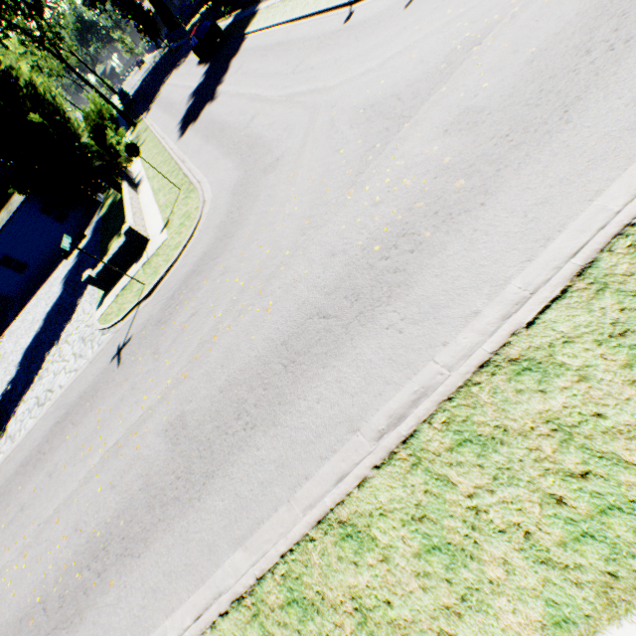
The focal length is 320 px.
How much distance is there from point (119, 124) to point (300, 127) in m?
48.7

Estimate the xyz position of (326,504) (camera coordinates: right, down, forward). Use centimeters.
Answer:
(10, 229, 392)

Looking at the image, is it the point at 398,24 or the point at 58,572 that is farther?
the point at 398,24

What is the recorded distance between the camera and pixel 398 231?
213 inches

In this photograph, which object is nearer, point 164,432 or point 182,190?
point 164,432

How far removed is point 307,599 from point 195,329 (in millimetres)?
5867

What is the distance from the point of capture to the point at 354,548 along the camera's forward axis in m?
3.52

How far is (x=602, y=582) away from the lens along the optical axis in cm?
243

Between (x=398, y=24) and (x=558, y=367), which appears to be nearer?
(x=558, y=367)

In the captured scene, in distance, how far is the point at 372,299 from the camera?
5074 mm

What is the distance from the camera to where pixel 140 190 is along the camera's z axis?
17.9 m

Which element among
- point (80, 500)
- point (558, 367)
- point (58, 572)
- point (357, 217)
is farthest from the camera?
point (80, 500)

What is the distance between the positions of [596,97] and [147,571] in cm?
985

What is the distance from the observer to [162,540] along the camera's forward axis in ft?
17.5

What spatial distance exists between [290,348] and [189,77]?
3208 centimetres

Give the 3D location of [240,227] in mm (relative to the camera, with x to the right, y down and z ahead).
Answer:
(-2136, -2522, 8820)

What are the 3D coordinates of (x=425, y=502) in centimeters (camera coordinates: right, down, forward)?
(113, 193, 333)

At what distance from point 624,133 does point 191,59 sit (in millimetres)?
40387

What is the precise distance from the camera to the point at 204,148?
14.6m

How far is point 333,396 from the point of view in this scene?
469 cm

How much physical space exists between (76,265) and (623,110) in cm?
2395

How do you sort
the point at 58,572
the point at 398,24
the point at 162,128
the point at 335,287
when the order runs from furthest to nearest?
1. the point at 162,128
2. the point at 398,24
3. the point at 58,572
4. the point at 335,287

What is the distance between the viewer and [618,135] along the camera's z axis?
4.00 metres
